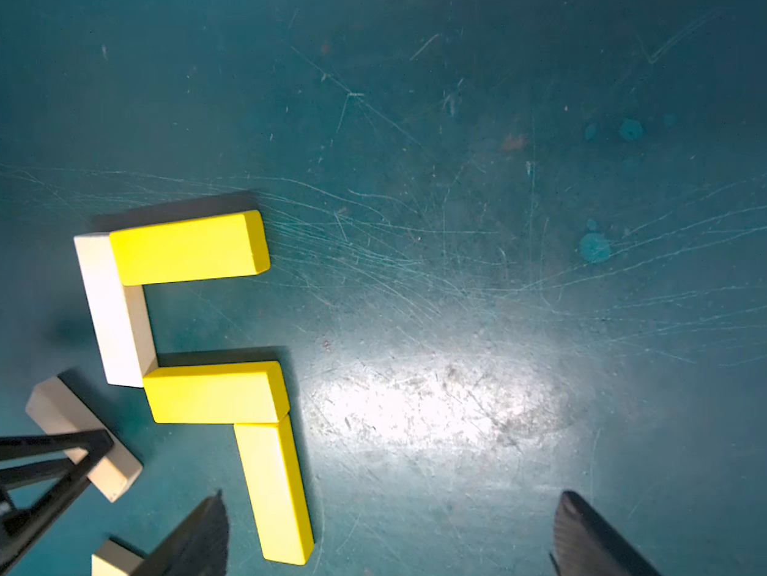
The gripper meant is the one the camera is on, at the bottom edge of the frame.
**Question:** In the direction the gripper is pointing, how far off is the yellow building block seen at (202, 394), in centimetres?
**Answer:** 12.7 cm

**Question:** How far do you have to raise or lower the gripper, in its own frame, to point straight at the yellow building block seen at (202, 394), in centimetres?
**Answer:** 6.1 cm down

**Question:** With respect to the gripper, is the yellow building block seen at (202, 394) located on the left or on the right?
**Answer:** left

